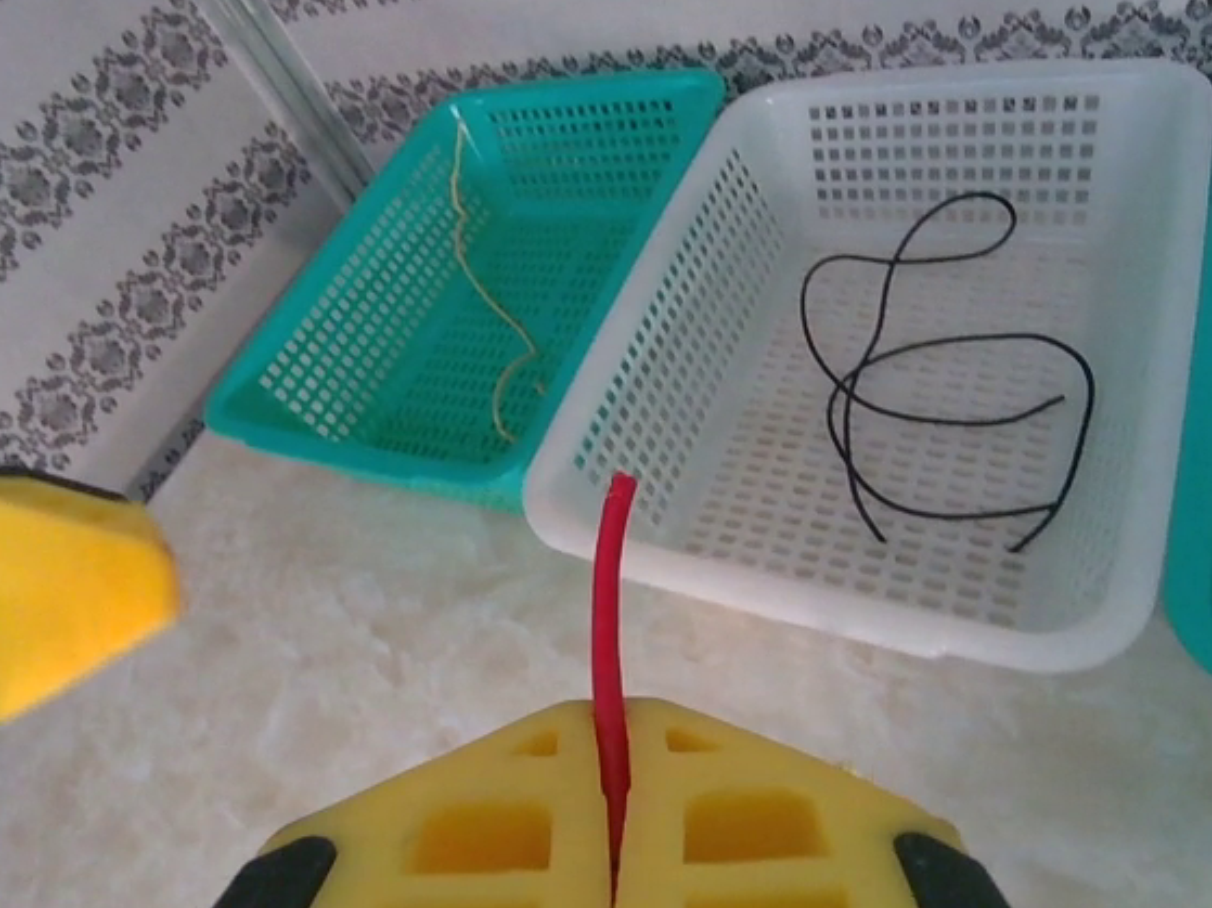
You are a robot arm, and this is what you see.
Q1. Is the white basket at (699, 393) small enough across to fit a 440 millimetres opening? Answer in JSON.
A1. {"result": true}

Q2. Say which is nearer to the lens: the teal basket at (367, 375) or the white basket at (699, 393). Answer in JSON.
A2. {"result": "white basket"}

